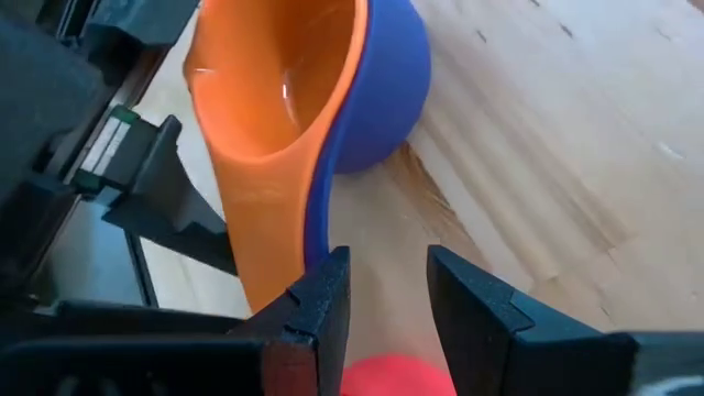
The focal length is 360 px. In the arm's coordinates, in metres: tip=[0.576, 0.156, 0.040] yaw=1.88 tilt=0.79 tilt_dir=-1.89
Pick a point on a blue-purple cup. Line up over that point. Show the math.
Blue-purple cup: at (391, 77)
Spot straight below the gripper: (444, 253)
Error right in the picture ≈ 0.002 m
Error up in the picture ≈ 0.056 m
Picture right, in the arm's axes = (cos(yaw), sin(yaw)) = (cos(1.88), sin(1.88)) = (-0.304, 0.953)
Picture up, in the arm's axes = (-sin(yaw), cos(yaw)) = (-0.953, -0.304)
Move = error right × picture right + error up × picture up = 0.002 × (-0.304, 0.953) + 0.056 × (-0.953, -0.304) = (-0.054, -0.015) m
Goal = tip + move = (0.576, 0.156) + (-0.054, -0.015) = (0.522, 0.141) m
Distance to move = √((-0.054)² + (-0.015)²) = 0.056 m
Already lined up (within 0.02 m)? 0.056 ≥ 0.02, so no
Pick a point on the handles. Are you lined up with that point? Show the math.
Handles: at (288, 237)
Spot straight below the gripper: (444, 253)
Error right in the picture ≈ -0.024 m
Error up in the picture ≈ 0.007 m
Picture right, in the arm's axes = (cos(yaw), sin(yaw)) = (cos(1.88), sin(1.88)) = (-0.304, 0.953)
Picture up, in the arm's axes = (-sin(yaw), cos(yaw)) = (-0.953, -0.304)
Move = error right × picture right + error up × picture up = -0.024 × (-0.304, 0.953) + 0.007 × (-0.953, -0.304) = (0.001, -0.025) m
Goal = tip + move = (0.576, 0.156) + (0.001, -0.025) = (0.577, 0.131) m
Distance to move = √(0.001² + (-0.025)²) = 0.025 m
Lined up (within 0.02 m)? 0.025 ≥ 0.02, so no
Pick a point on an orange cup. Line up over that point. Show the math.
Orange cup: at (275, 88)
Spot straight below the gripper: (444, 253)
Error right in the picture ≈ -0.064 m
Error up in the picture ≈ 0.071 m
Picture right, in the arm's axes = (cos(yaw), sin(yaw)) = (cos(1.88), sin(1.88)) = (-0.304, 0.953)
Picture up, in the arm's axes = (-sin(yaw), cos(yaw)) = (-0.953, -0.304)
Move = error right × picture right + error up × picture up = -0.064 × (-0.304, 0.953) + 0.071 × (-0.953, -0.304) = (-0.048, -0.083) m
Goal = tip + move = (0.576, 0.156) + (-0.048, -0.083) = (0.528, 0.073) m
Distance to move = √((-0.048)² + (-0.083)²) = 0.096 m
Already lined up (within 0.02 m)? 0.096 ≥ 0.02, so no
